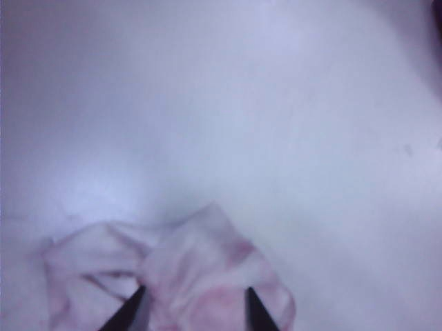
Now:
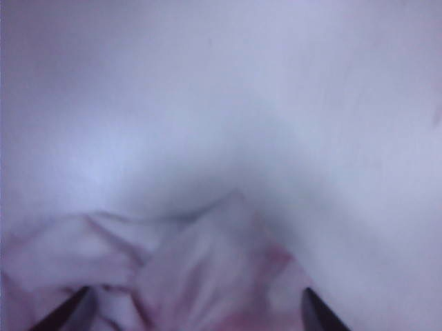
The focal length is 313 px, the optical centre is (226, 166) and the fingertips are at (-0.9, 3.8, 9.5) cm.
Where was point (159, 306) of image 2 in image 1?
[159, 287]
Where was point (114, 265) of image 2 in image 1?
[126, 257]
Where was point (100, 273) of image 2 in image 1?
[116, 263]
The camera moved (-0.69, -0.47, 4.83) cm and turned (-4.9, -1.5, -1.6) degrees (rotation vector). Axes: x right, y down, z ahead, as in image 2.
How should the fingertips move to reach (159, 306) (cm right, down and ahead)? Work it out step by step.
Match in image 1: (159, 287)
Lens distortion: small
Without the rotation = (159, 287) rotated by (4.9, 1.5, 1.6) degrees = (166, 255)
Shift in y = 255 − 306 = -51 px
Pixels from centre = 255 − 166 = 89 px
Depth = (focal length × move down − pixels from centre × move ahead) ÷ shift = (313 × (-0.47) − 89 × 4.83) ÷ (-51) = (-147.11 − 429.87) ÷ (-51) = -576.98 ÷ (-51) = 11.3 cm
Right of the camera = (x − centre x) × depth ÷ focal length = (159 − 226) × 11.3 ÷ 313 = -2.4 cm
Down from the camera = (y − centre y) × depth ÷ focal length = (306 − 166) × 11.3 ÷ 313 = 5.1 cm
Offset = (right, down, depth) − fingertips = (-2.4, 5.1, 11.3) − (-0.9, 3.8, 9.5) = (-1.5, 1.3, 1.8) cm
Between the fingers? no
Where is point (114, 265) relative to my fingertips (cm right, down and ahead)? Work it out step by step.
Match in image 1: (126, 257)
Lens distortion: small
Without the rotation = (126, 257) rotated by (4.9, 1.5, 1.6) degrees = (135, 225)
Shift in y = 225 − 265 = -40 px
Pixels from centre = 225 − 166 = 59 px
Depth = (focal length × move down − pixels from centre × move ahead) ÷ shift = (313 × (-0.47) − 59 × 4.83) ÷ (-40) = (-147.11 − 284.97) ÷ (-40) = -432.08 ÷ (-40) = 10.8 cm
Right of the camera = (x − centre x) × depth ÷ focal length = (114 − 226) × 10.8 ÷ 313 = -3.9 cm
Down from the camera = (y − centre y) × depth ÷ focal length = (265 − 166) × 10.8 ÷ 313 = 3.4 cm
Offset = (right, down, depth) − fingertips = (-3.9, 3.4, 10.8) − (-0.9, 3.8, 9.5) = (-3.0, -0.4, 1.3) cm
Between the fingers? maybe
